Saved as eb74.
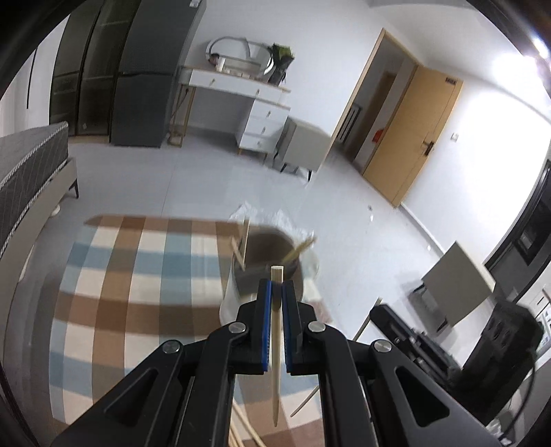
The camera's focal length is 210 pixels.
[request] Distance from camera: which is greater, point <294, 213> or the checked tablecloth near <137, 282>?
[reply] Point <294, 213>, I'd say.
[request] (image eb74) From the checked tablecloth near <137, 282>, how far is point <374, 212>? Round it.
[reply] ~2.2 m
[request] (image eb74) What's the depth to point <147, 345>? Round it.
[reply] It's about 0.3 m away.
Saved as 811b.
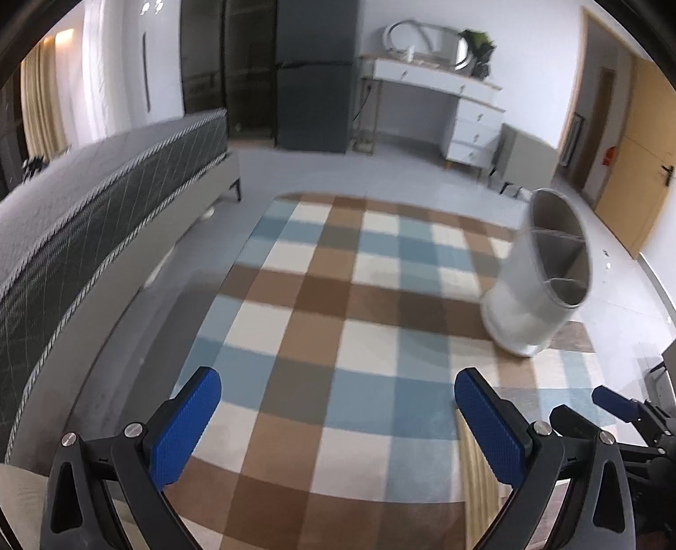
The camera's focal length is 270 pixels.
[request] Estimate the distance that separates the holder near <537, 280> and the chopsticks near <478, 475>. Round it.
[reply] Approximately 0.2 m.
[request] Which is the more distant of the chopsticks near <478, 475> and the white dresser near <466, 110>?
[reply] That would be the white dresser.
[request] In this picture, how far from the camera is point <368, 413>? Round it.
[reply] Depth: 0.2 m.
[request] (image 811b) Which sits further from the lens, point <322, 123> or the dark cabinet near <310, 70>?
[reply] That would be point <322, 123>.
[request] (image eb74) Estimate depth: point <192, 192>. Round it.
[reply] It's 1.2 m away.
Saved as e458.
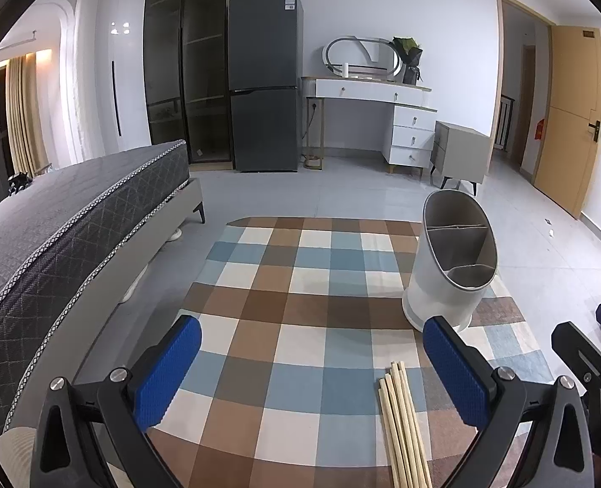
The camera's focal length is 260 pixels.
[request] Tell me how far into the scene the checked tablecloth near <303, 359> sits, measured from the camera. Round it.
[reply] That's 0.3 m.
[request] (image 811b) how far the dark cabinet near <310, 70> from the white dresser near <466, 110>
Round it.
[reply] roughly 1.0 m
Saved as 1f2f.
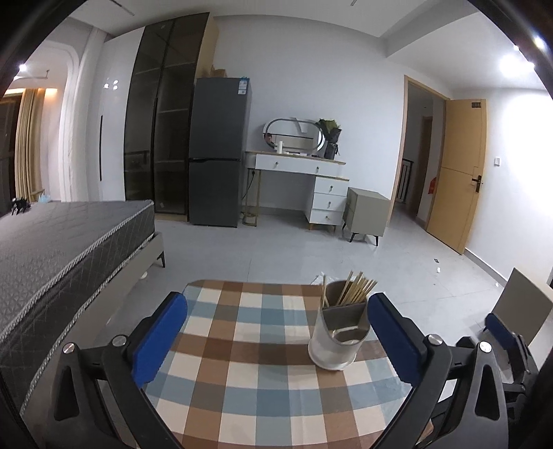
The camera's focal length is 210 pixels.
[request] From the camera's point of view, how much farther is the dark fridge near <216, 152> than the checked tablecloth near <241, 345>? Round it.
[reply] I'd say 1.3 m.
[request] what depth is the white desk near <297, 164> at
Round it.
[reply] About 1.9 m.
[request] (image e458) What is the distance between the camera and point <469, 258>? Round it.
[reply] It's roughly 0.3 m from the lens.
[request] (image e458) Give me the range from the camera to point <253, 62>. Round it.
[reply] That's 1.4 m.
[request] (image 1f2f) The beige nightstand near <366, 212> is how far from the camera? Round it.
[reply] About 1.9 m from the camera.
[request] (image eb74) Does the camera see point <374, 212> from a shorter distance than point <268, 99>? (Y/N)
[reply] N
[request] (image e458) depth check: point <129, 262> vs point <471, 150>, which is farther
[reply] Looks like point <471, 150>.
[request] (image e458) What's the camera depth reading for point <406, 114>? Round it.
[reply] Roughly 1.6 m from the viewpoint.
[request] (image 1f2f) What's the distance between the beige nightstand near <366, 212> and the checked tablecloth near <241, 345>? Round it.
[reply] 1.8 m or so.
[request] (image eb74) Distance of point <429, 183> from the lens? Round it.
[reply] Somewhere near 2.1 m.
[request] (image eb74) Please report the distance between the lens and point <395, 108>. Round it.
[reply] The camera is 2.4 m from point <395, 108>.
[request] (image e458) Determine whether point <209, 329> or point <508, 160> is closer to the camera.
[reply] Point <209, 329>, it seems.
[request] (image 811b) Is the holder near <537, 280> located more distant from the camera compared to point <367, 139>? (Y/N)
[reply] N
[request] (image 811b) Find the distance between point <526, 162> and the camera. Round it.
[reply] Around 1.4 m.
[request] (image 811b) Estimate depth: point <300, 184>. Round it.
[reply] Its depth is about 1.4 m.
